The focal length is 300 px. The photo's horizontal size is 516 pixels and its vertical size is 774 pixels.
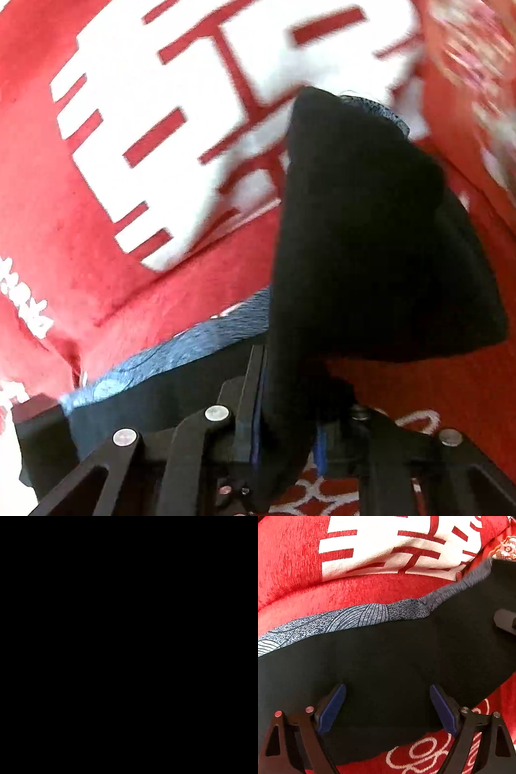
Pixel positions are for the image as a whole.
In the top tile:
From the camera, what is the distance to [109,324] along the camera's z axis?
41.0cm

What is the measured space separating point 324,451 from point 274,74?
0.238 metres

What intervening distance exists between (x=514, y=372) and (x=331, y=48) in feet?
0.880

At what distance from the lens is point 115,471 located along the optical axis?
0.053 metres

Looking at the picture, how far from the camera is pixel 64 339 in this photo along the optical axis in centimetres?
42.9

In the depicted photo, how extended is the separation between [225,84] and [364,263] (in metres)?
0.195

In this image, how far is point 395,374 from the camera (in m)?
0.183

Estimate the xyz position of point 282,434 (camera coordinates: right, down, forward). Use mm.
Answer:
(7, 55, 84)

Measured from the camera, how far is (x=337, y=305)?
89mm

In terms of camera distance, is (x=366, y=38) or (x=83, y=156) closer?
(x=366, y=38)

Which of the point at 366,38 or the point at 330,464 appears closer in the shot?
the point at 330,464

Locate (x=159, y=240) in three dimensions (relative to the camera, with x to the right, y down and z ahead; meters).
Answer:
(-0.104, -0.020, 0.309)

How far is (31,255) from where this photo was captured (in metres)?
0.312

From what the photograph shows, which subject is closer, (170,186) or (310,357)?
(310,357)

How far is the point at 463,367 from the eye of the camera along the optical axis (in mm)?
156

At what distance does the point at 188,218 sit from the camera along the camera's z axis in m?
0.296
